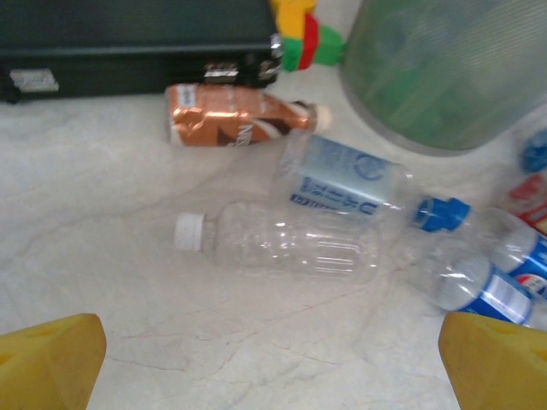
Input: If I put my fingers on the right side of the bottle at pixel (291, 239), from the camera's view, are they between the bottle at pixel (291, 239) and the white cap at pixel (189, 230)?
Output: no
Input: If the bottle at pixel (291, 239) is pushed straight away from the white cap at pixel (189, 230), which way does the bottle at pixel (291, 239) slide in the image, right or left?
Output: right
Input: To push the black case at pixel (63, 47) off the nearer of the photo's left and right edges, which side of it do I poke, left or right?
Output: right
